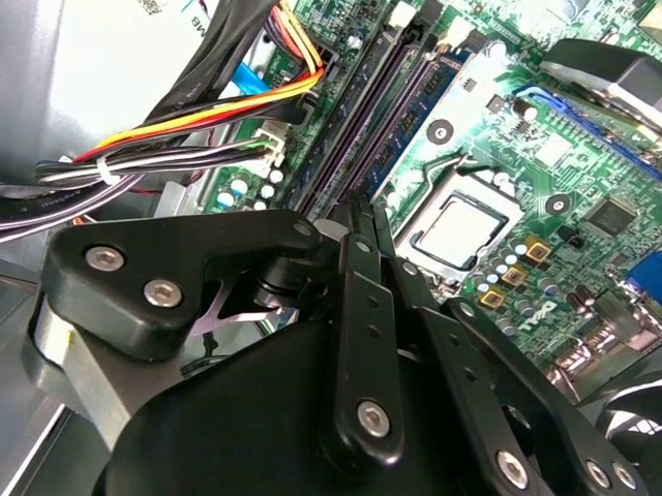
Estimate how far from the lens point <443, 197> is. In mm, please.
Close to 198 mm.
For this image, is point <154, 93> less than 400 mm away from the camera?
yes
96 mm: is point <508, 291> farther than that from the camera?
yes
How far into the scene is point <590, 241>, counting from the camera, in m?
Roughly 0.219 m from the viewpoint.
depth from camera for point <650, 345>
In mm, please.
Depth: 209 mm.
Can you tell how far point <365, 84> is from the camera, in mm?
Its depth is about 149 mm.
